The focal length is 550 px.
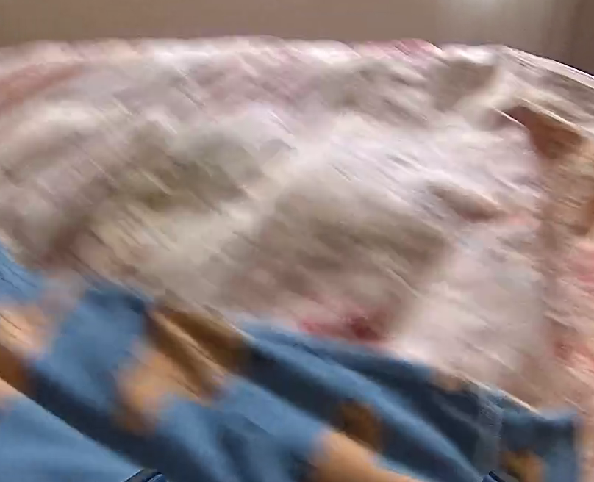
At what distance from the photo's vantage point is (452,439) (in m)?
0.175

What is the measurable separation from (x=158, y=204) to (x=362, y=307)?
5.12 inches

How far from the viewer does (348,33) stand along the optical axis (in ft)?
5.121

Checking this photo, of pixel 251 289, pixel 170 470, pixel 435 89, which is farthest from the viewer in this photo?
pixel 435 89

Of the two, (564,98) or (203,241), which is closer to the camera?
(203,241)

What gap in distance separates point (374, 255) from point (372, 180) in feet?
0.180

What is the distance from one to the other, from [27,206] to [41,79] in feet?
0.650

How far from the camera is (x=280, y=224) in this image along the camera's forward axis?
0.262 m

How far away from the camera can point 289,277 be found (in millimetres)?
244

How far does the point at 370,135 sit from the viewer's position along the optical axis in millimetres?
346

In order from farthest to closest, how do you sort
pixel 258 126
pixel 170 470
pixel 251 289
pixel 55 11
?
pixel 55 11, pixel 258 126, pixel 251 289, pixel 170 470

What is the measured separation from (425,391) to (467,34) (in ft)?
4.833

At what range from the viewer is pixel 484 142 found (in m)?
0.342

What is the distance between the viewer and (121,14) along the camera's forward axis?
1588 millimetres

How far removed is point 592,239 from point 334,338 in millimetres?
190

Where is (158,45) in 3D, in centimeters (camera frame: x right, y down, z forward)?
(-13.1, -19.0, 49.2)

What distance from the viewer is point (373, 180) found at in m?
0.291

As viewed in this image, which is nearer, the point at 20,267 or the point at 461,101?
the point at 20,267

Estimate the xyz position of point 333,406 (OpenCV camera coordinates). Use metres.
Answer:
(0.013, 0.057, 0.186)

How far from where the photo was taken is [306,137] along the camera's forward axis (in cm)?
33.9

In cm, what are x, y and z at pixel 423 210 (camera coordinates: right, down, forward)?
(6.3, -1.6, 27.3)

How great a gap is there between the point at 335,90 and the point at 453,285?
0.672 feet

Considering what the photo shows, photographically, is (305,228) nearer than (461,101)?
Yes
